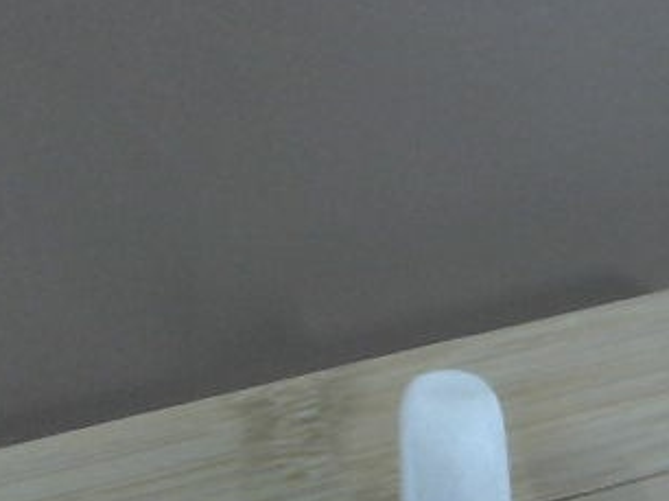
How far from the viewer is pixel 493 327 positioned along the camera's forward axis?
8.52 inches

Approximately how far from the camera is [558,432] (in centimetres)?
19.6

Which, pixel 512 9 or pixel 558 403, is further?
pixel 512 9

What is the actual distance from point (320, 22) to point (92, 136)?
0.057 metres

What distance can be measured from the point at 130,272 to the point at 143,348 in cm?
1.6

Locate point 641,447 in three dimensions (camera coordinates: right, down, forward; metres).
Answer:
(0.059, 0.038, 0.196)

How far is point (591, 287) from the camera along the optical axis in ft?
0.717

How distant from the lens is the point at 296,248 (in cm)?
21.9

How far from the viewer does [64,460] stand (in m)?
0.194

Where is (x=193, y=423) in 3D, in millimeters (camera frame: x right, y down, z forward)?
(-26, 32, 195)

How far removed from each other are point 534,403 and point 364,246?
5.0 cm

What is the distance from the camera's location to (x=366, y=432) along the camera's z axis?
0.195 m

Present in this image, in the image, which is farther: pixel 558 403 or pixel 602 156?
pixel 602 156

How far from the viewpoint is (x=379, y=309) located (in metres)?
0.217

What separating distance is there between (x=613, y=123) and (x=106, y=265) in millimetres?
116

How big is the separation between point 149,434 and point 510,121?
0.103m

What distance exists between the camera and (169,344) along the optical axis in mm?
214

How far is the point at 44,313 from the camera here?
8.47 inches

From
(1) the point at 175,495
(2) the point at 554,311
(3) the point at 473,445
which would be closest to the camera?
(3) the point at 473,445

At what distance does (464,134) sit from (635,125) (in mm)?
39

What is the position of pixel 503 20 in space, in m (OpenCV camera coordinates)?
(0.040, -0.054, 0.233)

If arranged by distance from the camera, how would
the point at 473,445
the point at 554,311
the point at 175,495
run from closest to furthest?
the point at 473,445, the point at 175,495, the point at 554,311

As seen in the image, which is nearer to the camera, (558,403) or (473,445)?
(473,445)
